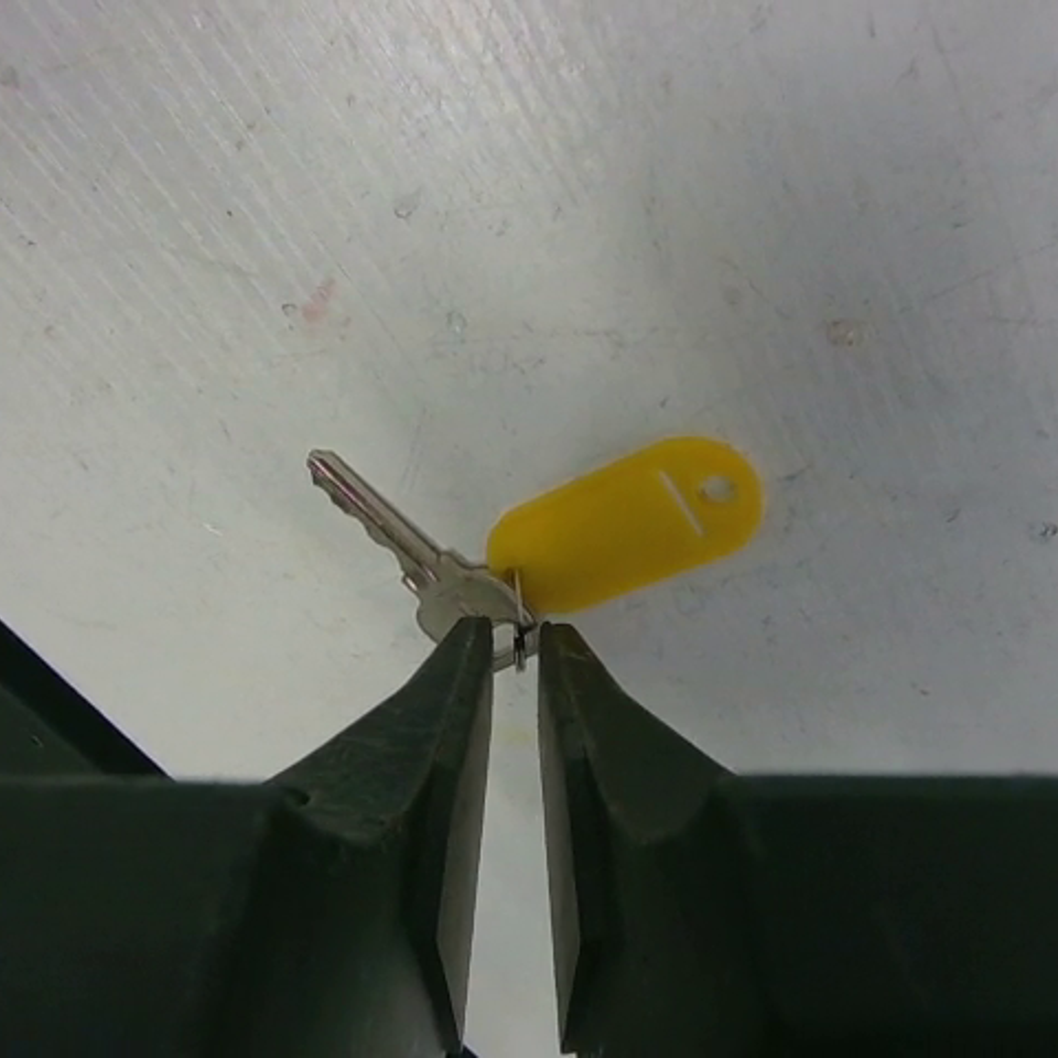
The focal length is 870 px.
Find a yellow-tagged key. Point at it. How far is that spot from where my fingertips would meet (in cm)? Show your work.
Where the fingertips would meet: pixel (514, 635), depth: about 14.9 cm
Yellow-tagged key: pixel (671, 508), depth: about 13.7 cm
Ahead = object depth - fingertip depth = 13.7 - 14.9 = -1.2 cm
Right of the fingertips: about 2.5 cm
Down from the fingertips: about -2.2 cm
Distance = sqrt(ahead^2 + right^2 + down^2) = sqrt((-1.2)^2 + 2.5^2 + (-2.2)^2) = 3.5 cm
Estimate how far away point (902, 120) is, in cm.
9.9
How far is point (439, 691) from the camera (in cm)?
10.4
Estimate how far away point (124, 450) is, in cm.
16.0
